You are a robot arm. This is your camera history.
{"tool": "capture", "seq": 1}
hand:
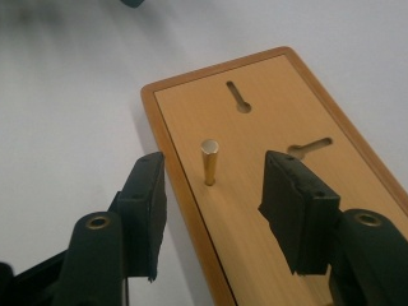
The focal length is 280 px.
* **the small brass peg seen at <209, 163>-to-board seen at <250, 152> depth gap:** 0.037 m
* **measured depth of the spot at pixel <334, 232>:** 0.073 m
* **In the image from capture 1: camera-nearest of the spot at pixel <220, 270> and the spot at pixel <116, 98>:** the spot at pixel <220, 270>
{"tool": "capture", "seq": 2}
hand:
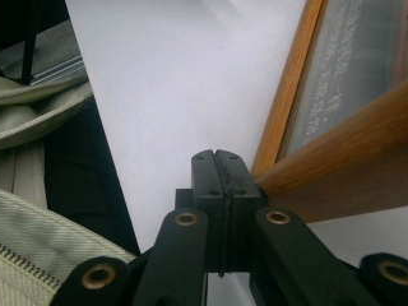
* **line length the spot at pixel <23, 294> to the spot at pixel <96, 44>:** 0.153 m
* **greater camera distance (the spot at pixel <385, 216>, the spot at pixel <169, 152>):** the spot at pixel <169, 152>
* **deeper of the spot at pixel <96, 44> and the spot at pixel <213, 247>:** the spot at pixel <96, 44>
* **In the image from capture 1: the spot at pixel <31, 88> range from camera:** 0.219 m
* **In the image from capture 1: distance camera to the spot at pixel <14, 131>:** 0.199 m
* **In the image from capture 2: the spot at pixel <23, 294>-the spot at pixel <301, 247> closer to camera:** the spot at pixel <301, 247>
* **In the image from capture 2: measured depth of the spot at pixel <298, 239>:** 0.062 m
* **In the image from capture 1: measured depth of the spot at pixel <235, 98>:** 0.208 m
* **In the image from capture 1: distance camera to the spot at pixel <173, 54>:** 0.240 m
